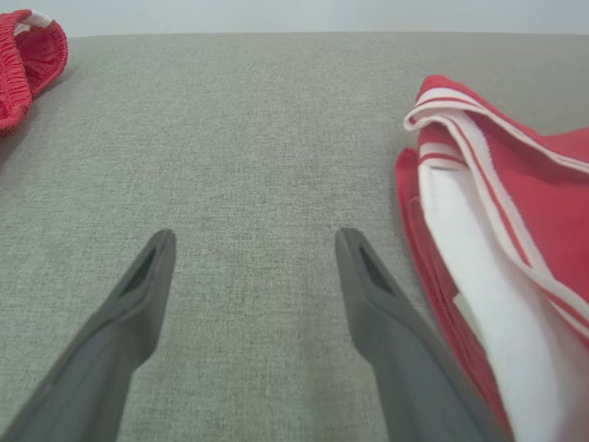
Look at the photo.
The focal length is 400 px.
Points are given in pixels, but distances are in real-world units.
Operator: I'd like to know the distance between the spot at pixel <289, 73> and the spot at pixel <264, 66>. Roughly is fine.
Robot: approx. 24 millimeters
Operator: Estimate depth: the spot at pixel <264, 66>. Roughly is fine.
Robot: approx. 308 millimeters
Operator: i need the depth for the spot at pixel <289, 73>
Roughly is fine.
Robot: approx. 298 millimeters
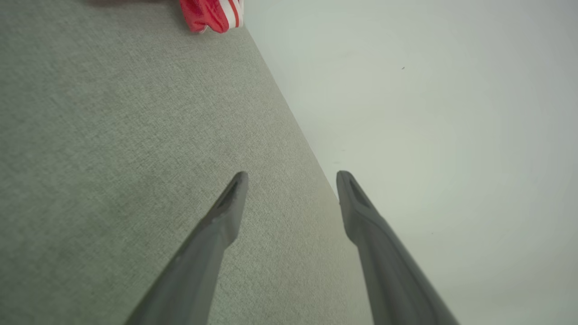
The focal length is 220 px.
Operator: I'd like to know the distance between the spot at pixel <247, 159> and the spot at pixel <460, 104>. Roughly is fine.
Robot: approx. 594 millimeters
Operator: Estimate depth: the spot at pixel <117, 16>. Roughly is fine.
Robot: approx. 146 millimeters
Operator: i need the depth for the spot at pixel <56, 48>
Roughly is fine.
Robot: approx. 111 millimeters
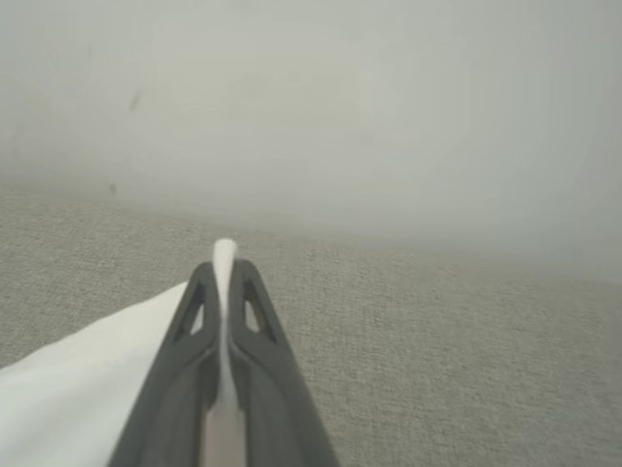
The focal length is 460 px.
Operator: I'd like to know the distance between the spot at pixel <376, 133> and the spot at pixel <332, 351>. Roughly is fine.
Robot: approx. 227 millimeters
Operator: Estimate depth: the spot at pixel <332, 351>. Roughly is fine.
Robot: approx. 179 millimeters
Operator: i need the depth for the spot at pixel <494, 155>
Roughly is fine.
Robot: approx. 372 millimeters
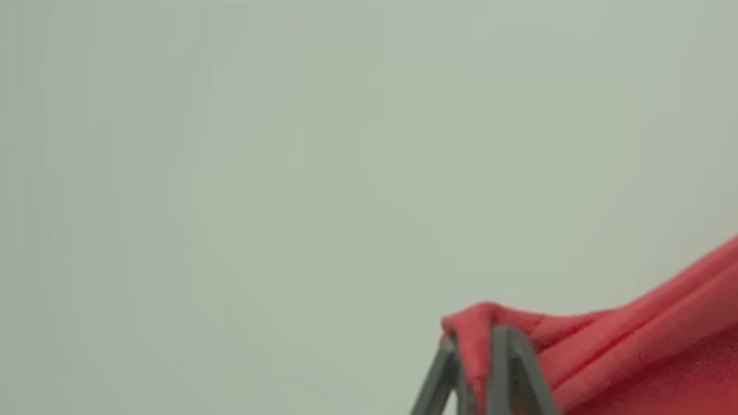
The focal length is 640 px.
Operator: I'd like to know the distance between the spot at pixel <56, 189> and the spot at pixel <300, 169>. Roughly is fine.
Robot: approx. 190 millimeters
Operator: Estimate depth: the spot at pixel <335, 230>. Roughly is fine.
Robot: approx. 524 millimeters
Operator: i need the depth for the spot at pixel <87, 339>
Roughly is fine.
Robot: approx. 498 millimeters
